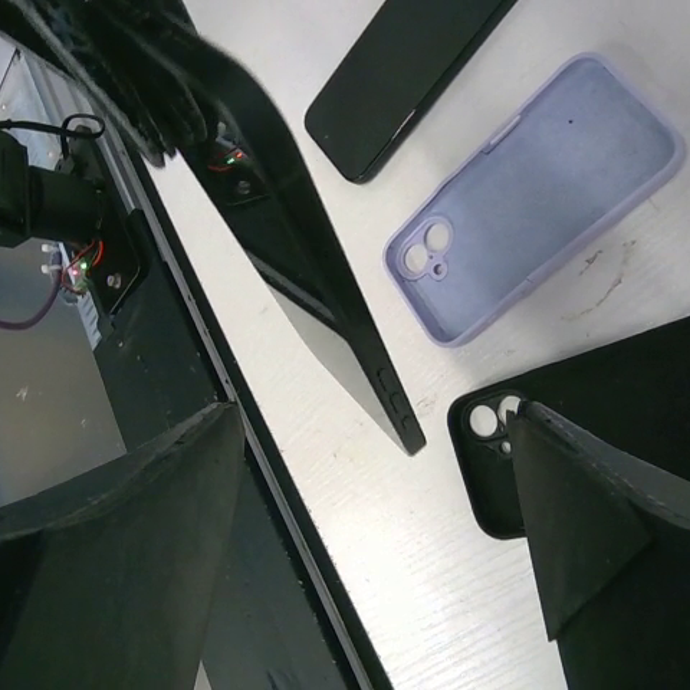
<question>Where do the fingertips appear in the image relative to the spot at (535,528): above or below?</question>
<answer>In the image, the fingertips are above the spot at (535,528).</answer>
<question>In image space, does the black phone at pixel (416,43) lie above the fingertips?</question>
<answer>Yes.</answer>
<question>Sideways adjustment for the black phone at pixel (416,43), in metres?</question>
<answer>My estimate is 0.021 metres right.</answer>
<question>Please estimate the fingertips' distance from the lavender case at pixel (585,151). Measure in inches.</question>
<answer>The gap is 7.4 inches.</answer>
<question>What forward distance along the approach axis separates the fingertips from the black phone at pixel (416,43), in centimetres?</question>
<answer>Something like 25.5 centimetres.</answer>
